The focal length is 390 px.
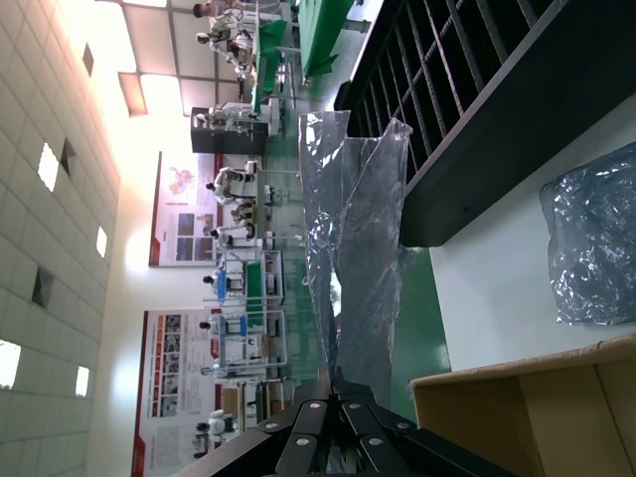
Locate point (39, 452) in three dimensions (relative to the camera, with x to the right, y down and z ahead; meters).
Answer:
(-3.478, 2.722, 4.862)

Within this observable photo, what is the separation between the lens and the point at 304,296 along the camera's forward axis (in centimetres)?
542.3

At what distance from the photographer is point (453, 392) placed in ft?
1.60

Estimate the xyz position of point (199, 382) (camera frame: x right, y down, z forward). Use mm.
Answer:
(-2129, 2668, 7121)

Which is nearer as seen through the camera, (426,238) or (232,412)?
(426,238)

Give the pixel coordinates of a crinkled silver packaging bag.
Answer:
[348, 229]

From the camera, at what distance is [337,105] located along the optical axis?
772 mm

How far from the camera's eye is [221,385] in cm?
712.3

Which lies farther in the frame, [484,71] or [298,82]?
[298,82]

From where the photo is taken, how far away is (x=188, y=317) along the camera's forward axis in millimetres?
7428

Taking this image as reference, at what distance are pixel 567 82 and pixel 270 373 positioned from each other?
270.41 inches

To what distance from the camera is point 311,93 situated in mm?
4919

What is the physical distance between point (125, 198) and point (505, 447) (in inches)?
336.87

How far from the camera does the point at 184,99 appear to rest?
28.248ft

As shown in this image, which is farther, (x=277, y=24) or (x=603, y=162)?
(x=277, y=24)

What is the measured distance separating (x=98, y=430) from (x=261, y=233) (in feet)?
15.41

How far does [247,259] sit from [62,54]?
4214mm

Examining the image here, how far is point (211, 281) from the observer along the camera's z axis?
7.07 m

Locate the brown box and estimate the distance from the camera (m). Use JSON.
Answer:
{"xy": [527, 408], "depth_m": 0.503}
